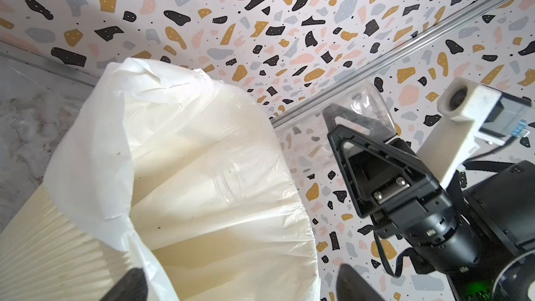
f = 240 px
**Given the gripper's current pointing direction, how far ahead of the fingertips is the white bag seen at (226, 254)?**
Around 17.4 centimetres.

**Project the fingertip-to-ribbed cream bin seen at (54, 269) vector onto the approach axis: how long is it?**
Around 5.7 centimetres.

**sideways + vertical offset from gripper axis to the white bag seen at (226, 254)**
2.3 centimetres to the left, 19.8 centimetres down.

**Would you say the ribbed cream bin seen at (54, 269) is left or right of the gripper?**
Left.

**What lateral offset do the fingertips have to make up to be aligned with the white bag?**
2.3 centimetres to the left.

